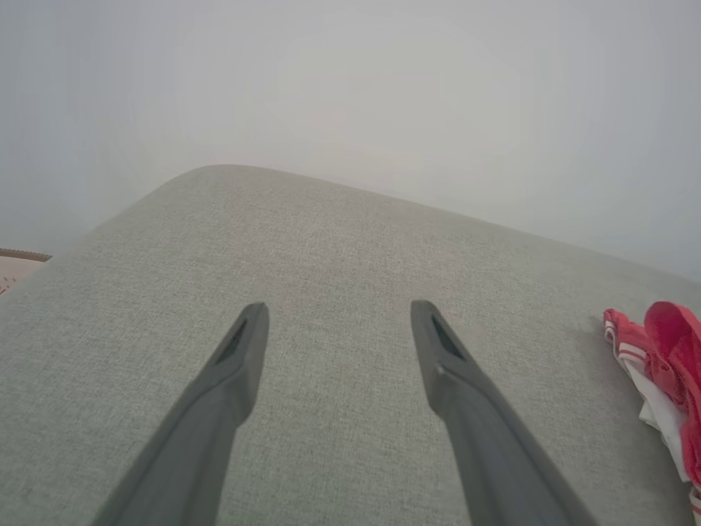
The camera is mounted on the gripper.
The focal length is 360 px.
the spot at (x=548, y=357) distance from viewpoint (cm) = 28
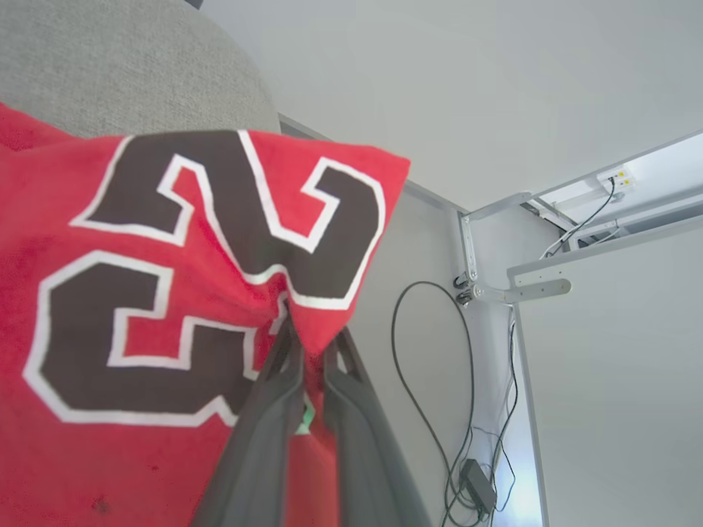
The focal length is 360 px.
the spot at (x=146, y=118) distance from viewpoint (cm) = 22
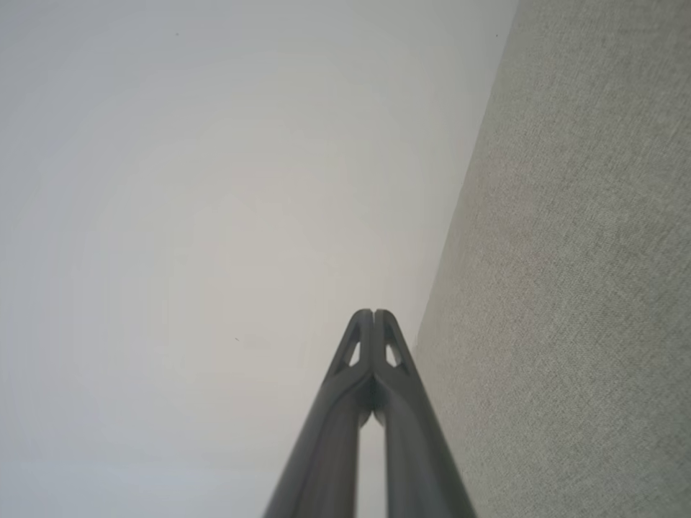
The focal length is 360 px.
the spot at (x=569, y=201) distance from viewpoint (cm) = 18
